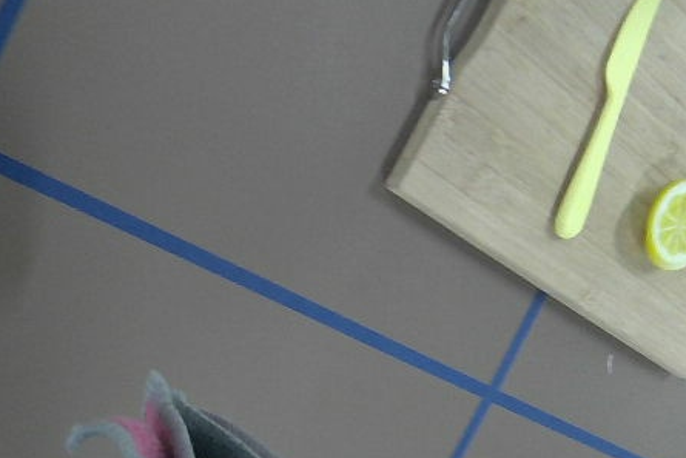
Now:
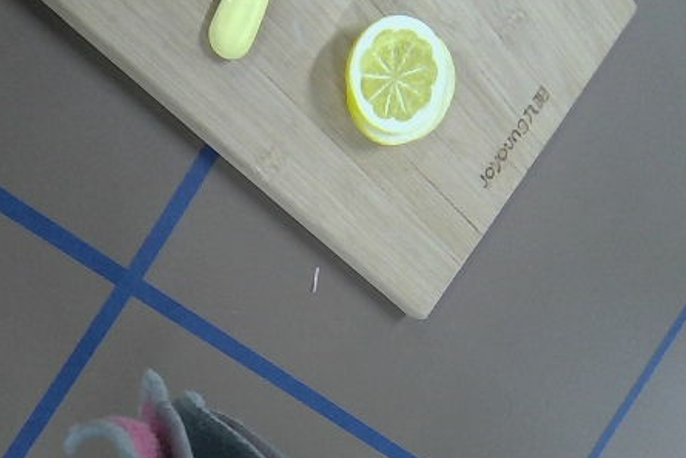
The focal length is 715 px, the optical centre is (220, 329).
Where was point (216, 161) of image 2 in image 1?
[547, 299]
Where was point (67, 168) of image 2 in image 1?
[456, 329]
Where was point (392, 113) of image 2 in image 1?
[678, 249]
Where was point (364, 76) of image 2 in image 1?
[661, 230]
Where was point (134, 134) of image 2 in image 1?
[497, 296]
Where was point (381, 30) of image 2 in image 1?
[672, 196]
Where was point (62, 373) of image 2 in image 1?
out of view
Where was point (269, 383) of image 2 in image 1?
[579, 442]
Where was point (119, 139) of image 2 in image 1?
[487, 301]
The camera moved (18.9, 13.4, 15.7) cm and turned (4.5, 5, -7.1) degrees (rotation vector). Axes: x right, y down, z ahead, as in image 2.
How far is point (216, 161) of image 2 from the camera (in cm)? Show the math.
Match in image 1: (547, 299)
Lens distortion: small
Without the rotation = (547, 299) rotated by (-4.5, -5, 7.1) degrees = (473, 391)
Disparity in x = 473 - 216 = 257 px
Pixels from centre = 473 - 220 = 253 px
Depth = (focal length * move right - pixels from centre * move ahead) / disparity = (715 * 18.9 - 253 * 15.7) / 257 = (13513.5 - 3972.1) / 257 = 9541.4 / 257 = 37.1 cm
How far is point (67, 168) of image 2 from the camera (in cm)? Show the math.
Match in image 1: (456, 329)
Lens distortion: small
Without the rotation = (456, 329) rotated by (-4.5, -5, 7.1) degrees = (384, 409)
Disparity in x = 384 - 67 = 317 px
Pixels from centre = 384 - 220 = 164 px
Depth = (focal length * move right - pixels from centre * move ahead) / disparity = (715 * 18.9 - 164 * 15.7) / 317 = (13513.5 - 2574.8) / 317 = 10938.7 / 317 = 34.5 cm
